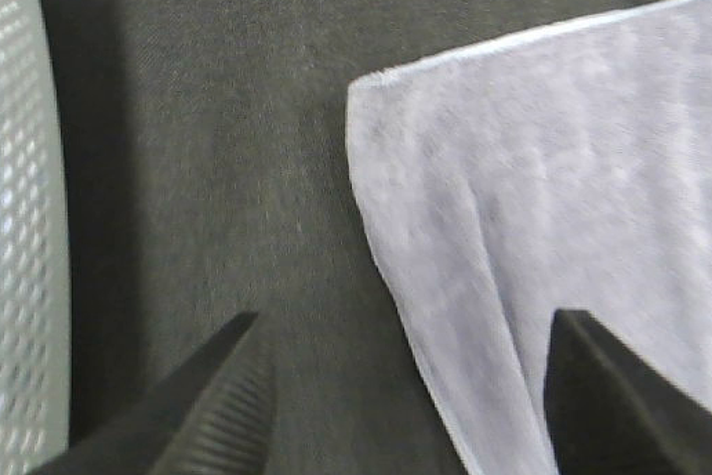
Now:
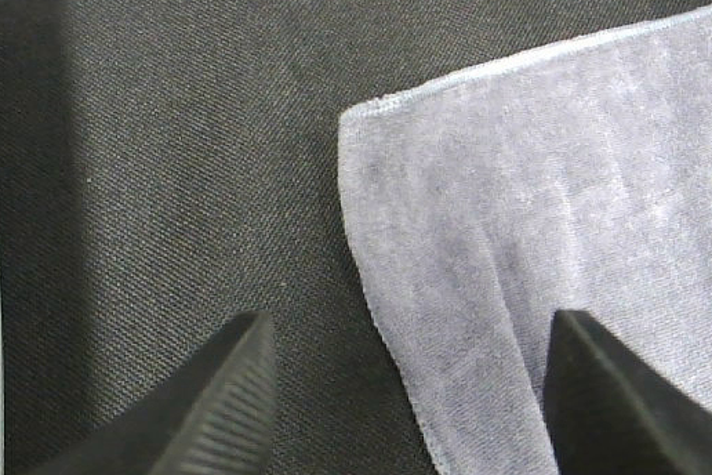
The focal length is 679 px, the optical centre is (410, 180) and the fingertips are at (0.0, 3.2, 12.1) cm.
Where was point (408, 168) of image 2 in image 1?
[405, 132]
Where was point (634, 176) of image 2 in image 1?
[600, 143]
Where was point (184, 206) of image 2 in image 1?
[218, 161]
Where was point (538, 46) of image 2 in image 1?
[521, 30]
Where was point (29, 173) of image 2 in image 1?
[90, 133]
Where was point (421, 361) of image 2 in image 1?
[412, 291]
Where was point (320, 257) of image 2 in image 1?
[330, 205]
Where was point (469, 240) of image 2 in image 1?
[456, 194]
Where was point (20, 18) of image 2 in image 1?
[81, 1]
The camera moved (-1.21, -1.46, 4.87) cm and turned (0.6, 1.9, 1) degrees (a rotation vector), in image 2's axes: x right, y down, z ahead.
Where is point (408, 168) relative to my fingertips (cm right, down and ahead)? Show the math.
Match in image 1: (405, 132)
Lens distortion: small
With the camera's turn undone = (405, 132) rotated by (-0.6, -1.9, -1) degrees = (382, 139)
Disparity in y = 139 - 168 = -29 px
Pixels from centre = 139 - 180 = -41 px
Depth = (focal length * move down - pixels from centre * move ahead) / disparity = (679 * (-1.46) - (-41) * 4.87) / (-29) = (-991.34 - (-199.67)) / (-29) = -791.67 / (-29) = 27.3 cm
Right of the camera = (x - centre x) * depth / focal length = (408 - 410) * 27.3 / 679 = -0.1 cm
Down from the camera = (y - centre y) * depth / focal length = (168 - 180) * 27.3 / 679 = -0.5 cm
Offset = (right, down, depth) - fingertips = (-0.1, -0.5, 27.3) - (0.0, 3.2, 12.1) = (-0.1, -3.7, 15.2) cm
Between the fingers? no
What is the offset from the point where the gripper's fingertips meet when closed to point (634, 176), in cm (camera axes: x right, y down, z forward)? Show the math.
Match in image 1: (600, 143)
Lens distortion: small
With the camera's turn undone = (600, 143) rotated by (-0.6, -1.9, -1) degrees = (575, 147)
Disparity in x = 575 - 634 = -59 px
Pixels from centre = 575 - 410 = 165 px
Depth = (focal length * move right - pixels from centre * move ahead) / disparity = (679 * (-1.21) - 165 * 4.87) / (-59) = (-821.59 - 803.55) / (-59) = -1625.14 / (-59) = 27.5 cm
Right of the camera = (x - centre x) * depth / focal length = (634 - 410) * 27.5 / 679 = 9.1 cm
Down from the camera = (y - centre y) * depth / focal length = (176 - 180) * 27.5 / 679 = -0.2 cm
Offset = (right, down, depth) - fingertips = (9.1, -0.2, 27.5) - (0.0, 3.2, 12.1) = (9.1, -3.4, 15.4) cm
Between the fingers? no
